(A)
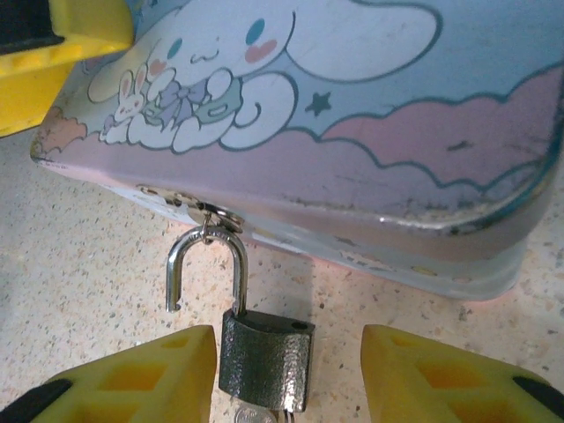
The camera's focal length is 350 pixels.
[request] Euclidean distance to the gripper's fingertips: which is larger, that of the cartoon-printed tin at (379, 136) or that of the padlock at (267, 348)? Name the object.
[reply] The cartoon-printed tin
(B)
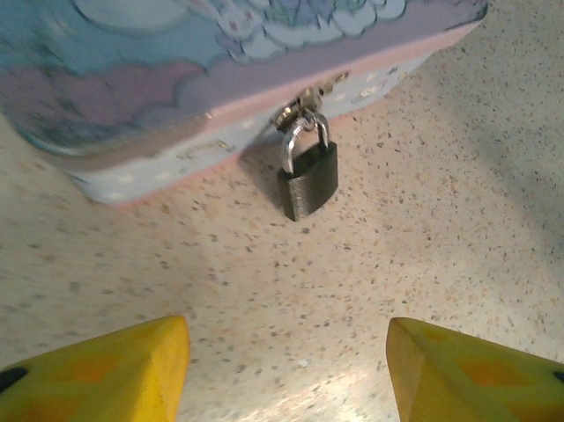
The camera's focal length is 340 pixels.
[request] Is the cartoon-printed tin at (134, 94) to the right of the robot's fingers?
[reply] No
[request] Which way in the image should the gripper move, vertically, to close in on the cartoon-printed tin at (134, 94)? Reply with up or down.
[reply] Up
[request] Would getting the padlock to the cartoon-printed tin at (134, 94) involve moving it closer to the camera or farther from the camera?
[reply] Closer
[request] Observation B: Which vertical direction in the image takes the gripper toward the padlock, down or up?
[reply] Up
